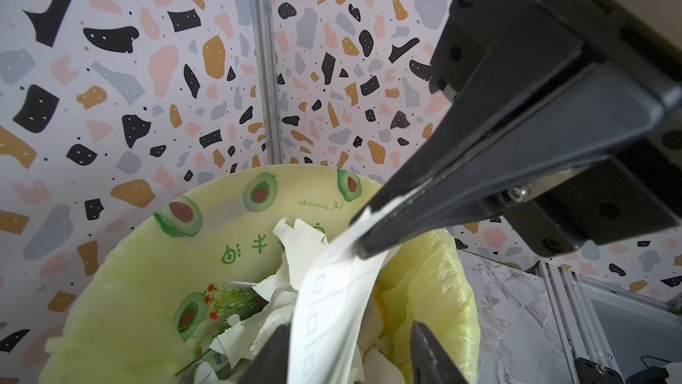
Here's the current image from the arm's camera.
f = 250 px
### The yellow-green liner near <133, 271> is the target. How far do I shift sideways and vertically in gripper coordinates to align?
left by 17.1 cm; down by 5.1 cm

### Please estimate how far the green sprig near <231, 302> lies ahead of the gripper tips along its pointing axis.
~13.4 cm

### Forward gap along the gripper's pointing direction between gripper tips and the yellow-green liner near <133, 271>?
~8.7 cm

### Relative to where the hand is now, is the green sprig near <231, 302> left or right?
left

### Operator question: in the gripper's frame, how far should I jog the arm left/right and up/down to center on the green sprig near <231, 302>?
left by 13.4 cm; down by 13.6 cm

